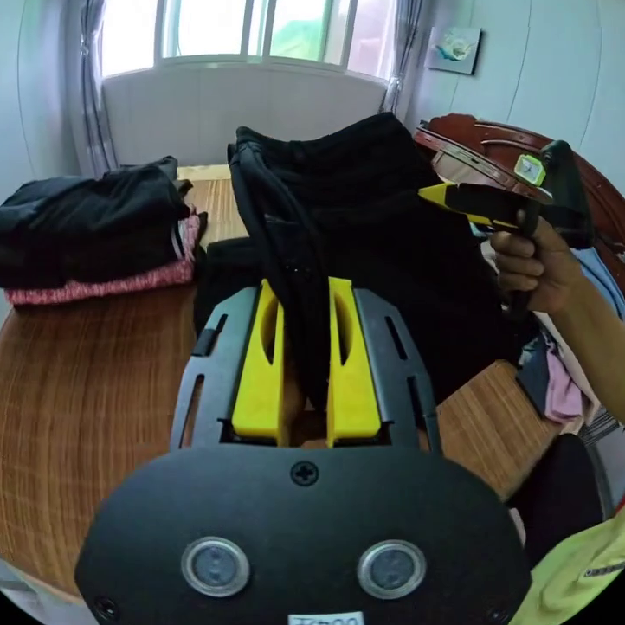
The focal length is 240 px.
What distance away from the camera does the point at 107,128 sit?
1.592 metres

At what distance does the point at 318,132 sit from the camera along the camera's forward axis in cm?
250.4

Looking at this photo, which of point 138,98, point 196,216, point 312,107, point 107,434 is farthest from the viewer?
point 312,107

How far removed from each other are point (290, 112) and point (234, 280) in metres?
2.769

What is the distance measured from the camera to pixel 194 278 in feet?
2.626

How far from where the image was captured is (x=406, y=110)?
2510 mm

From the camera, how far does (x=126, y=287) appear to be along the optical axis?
2.227 feet

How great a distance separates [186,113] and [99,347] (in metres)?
2.752

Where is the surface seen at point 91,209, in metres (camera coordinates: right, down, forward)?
(-0.704, -0.303, 0.531)

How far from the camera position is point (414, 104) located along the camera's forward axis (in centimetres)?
241.2

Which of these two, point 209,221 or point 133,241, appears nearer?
point 133,241

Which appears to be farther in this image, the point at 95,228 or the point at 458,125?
the point at 458,125

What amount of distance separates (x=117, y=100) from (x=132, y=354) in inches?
117.48

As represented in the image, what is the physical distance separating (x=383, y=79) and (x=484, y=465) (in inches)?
155.19

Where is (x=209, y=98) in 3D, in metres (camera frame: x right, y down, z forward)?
(-1.127, -2.324, 1.869)

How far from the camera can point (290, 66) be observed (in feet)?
6.063

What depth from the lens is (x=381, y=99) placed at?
7.902 feet

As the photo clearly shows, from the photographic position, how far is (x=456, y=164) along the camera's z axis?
196.4 cm

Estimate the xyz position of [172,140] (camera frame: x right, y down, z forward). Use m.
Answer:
(-1.610, -1.931, 2.066)

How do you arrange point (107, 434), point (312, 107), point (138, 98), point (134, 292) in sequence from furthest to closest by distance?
point (312, 107) → point (138, 98) → point (134, 292) → point (107, 434)

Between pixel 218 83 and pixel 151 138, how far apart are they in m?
0.994

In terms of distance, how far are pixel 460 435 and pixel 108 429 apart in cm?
96.2
